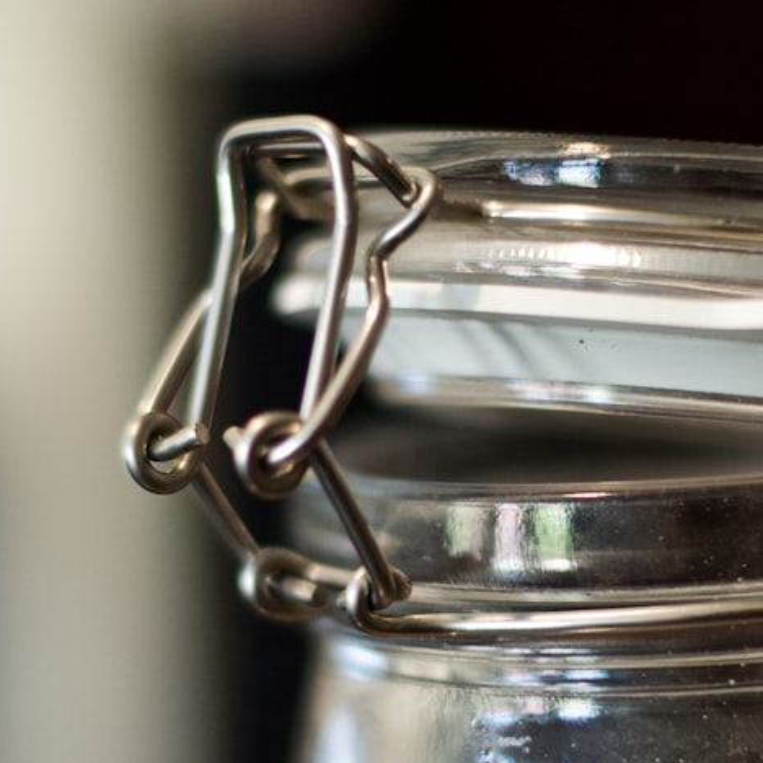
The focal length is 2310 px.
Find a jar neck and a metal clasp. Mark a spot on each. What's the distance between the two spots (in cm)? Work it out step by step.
Jar neck: at (718, 516), depth: about 24.7 cm
Metal clasp: at (323, 380), depth: about 23.4 cm
Difference across the image: about 4.3 cm
Depth difference = 24.7 - 23.4 = 1.3 cm
Straight-line distance = sqrt(difference across the image^2 + depth difference^2) = sqrt(4.3^2 + 1.3^2) = 4.5 cm
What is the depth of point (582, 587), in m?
0.251
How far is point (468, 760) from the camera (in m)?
0.262
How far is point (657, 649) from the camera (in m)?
0.250
